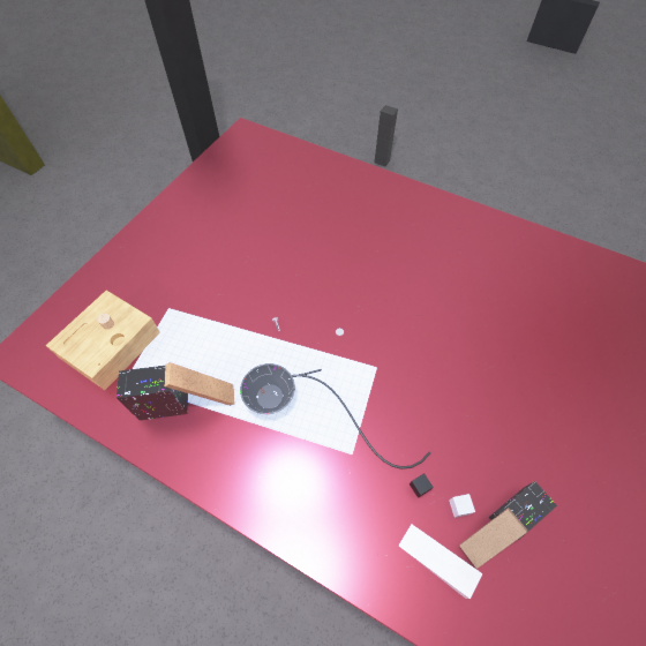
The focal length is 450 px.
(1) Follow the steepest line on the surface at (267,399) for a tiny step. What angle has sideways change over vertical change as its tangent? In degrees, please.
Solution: Approximately 89 degrees
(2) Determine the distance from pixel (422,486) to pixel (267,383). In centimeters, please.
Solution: Approximately 40 centimetres
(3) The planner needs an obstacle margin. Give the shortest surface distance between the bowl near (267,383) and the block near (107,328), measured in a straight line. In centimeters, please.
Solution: Approximately 27 centimetres
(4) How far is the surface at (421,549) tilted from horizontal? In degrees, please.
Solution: Approximately 12 degrees
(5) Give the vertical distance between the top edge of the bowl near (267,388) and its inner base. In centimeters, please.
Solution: Approximately 5 centimetres
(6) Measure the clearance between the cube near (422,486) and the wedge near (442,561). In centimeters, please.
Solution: Approximately 5 centimetres
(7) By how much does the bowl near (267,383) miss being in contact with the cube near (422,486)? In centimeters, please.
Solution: Approximately 29 centimetres
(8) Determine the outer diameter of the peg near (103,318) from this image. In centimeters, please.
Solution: Approximately 3 centimetres
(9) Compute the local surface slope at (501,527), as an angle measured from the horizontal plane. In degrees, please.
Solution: Approximately 35 degrees
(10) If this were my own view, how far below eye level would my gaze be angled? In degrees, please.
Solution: Approximately 58 degrees
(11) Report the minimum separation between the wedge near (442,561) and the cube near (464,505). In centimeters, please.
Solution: Approximately 6 centimetres
